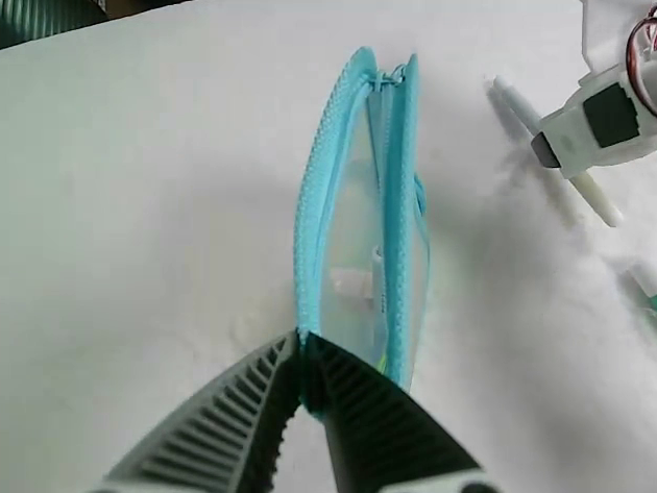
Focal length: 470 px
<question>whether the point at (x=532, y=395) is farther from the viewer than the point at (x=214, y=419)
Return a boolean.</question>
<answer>True</answer>
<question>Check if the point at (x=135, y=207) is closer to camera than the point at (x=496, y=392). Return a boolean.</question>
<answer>False</answer>
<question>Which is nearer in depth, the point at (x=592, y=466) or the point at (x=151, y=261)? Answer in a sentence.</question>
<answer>Comparing the point at (x=592, y=466) with the point at (x=151, y=261), the nearer to the camera is the point at (x=592, y=466).</answer>
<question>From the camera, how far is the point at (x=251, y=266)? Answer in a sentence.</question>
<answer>The estimated depth of the point at (x=251, y=266) from the camera is 33.6cm.</answer>
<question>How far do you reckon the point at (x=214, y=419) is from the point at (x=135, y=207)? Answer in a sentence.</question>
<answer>The point at (x=214, y=419) and the point at (x=135, y=207) sit about 30.1cm from each other.</answer>
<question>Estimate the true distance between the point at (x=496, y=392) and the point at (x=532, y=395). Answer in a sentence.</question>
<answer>The real-world distance between the point at (x=496, y=392) and the point at (x=532, y=395) is approximately 2.3cm.</answer>
